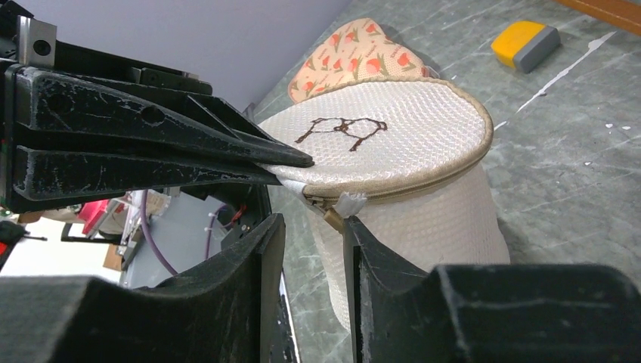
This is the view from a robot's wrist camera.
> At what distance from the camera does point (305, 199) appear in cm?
About 15.7 cm
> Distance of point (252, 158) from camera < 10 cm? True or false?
False
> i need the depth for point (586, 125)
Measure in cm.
About 26.9 cm
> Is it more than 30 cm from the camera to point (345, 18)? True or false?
True
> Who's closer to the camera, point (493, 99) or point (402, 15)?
Point (493, 99)
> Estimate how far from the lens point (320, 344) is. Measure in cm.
About 34.8 cm
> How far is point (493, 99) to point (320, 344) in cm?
About 31.7 cm
